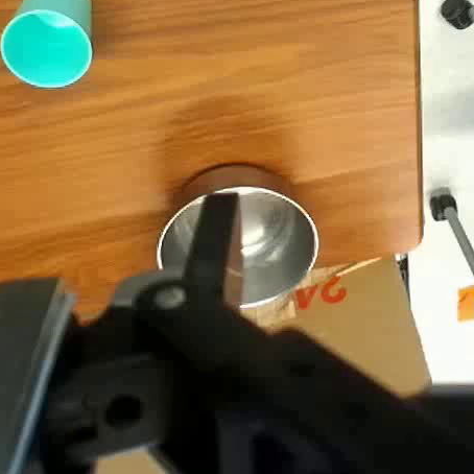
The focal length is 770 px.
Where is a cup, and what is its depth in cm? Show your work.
Location: (51, 32)
Edge pixels: (3, 30), (92, 30)
Size in the image = 92 - 3 = 89 px
Physical size ≈ 4.7 cm
Depth = focal length · physical size / size in the image = 770 · 4.7 / 89 = 40.7 cm
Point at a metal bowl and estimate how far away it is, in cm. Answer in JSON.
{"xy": [279, 243], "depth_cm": 60.6}
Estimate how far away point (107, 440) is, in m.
0.11
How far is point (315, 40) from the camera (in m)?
0.52
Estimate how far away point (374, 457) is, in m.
0.08
